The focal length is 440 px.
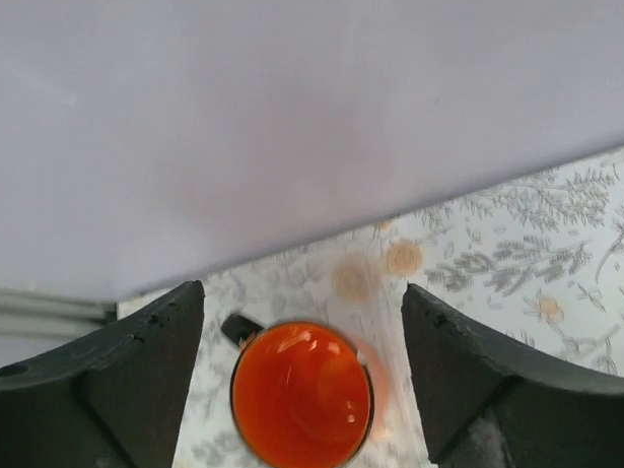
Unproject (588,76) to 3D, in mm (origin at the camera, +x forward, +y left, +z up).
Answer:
(240, -153, 86)

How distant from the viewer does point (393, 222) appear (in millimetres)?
351

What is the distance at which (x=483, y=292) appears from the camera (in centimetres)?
31.4

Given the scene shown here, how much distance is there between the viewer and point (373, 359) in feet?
1.072

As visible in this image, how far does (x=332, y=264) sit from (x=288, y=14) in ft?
0.728

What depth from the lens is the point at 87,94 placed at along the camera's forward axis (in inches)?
7.22

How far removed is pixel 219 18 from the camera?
0.163 metres

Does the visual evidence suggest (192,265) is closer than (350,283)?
No

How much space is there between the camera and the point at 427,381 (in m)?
0.117

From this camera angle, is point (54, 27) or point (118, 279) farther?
point (118, 279)

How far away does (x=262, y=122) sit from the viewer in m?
0.223

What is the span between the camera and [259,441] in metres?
0.260

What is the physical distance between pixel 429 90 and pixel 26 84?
0.184 metres

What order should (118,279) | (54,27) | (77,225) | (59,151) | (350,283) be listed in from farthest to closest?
(118,279) → (350,283) → (77,225) → (59,151) → (54,27)

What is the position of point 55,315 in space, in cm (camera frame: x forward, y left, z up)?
(39.0, 23.3, -7.4)

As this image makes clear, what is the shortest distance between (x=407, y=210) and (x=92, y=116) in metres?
0.241

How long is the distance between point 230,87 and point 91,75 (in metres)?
0.057

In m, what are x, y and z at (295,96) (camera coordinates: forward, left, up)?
(0.210, 0.008, 0.066)

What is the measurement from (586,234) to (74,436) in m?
0.328

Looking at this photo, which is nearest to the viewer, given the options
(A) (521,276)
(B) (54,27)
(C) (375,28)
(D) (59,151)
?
(B) (54,27)

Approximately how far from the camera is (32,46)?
0.158 meters

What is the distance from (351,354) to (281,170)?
118 mm

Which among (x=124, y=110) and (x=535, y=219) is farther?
(x=535, y=219)
